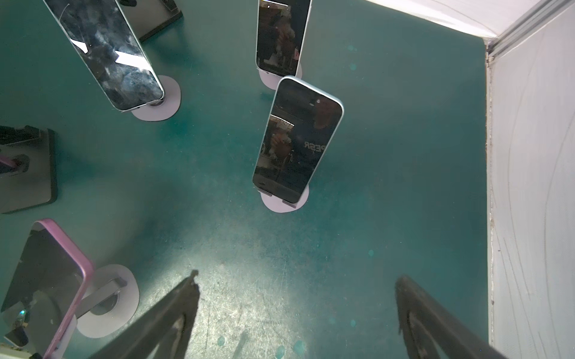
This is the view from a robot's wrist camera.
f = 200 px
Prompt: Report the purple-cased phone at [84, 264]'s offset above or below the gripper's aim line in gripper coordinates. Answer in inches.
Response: 2.4 in down

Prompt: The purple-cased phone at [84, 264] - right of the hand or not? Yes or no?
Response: No

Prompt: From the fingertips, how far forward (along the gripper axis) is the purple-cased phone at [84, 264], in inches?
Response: About 2.5 in

